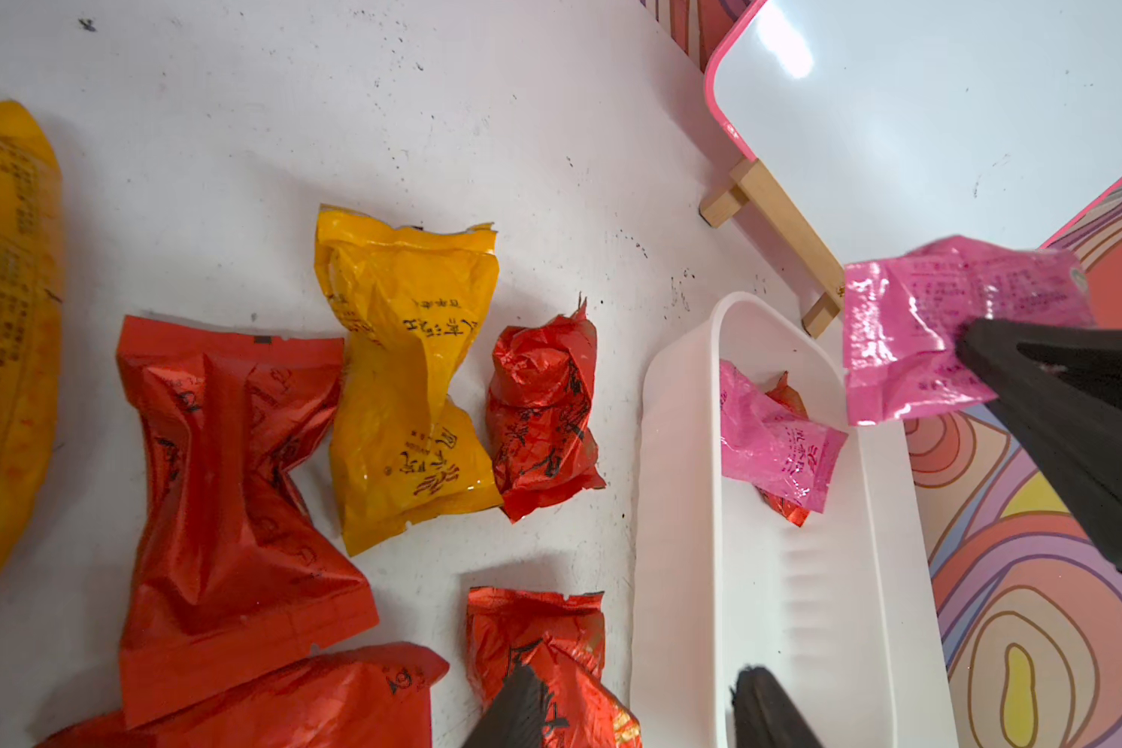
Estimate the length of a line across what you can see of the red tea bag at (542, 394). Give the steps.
Physical size ≈ 6.9 cm
Edge pixels: (538, 328), (549, 505)
Size in the image = √((549 − 538)² + (505 − 328)²) = 177 px
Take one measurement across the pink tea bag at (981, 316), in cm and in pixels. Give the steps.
Physical size ≈ 9.3 cm
Edge pixels: (843, 348), (1085, 293)
Size in the image = √((1085 − 843)² + (348 − 293)²) = 248 px
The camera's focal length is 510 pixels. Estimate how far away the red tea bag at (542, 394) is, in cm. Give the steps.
Depth = focal length × physical size / size in the image = 510 × 6.9 / 177 = 19.9 cm
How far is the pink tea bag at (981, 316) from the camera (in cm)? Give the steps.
Depth = focal length × physical size / size in the image = 510 × 9.3 / 248 = 19.1 cm
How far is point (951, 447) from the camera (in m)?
0.65
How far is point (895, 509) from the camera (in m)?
0.53
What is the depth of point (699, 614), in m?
0.21
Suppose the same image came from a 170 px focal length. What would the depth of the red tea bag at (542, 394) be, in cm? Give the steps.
Depth = focal length × physical size / size in the image = 170 × 6.9 / 177 = 6.6 cm
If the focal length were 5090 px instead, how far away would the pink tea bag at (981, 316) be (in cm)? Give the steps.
Depth = focal length × physical size / size in the image = 5090 × 9.3 / 248 = 190.9 cm
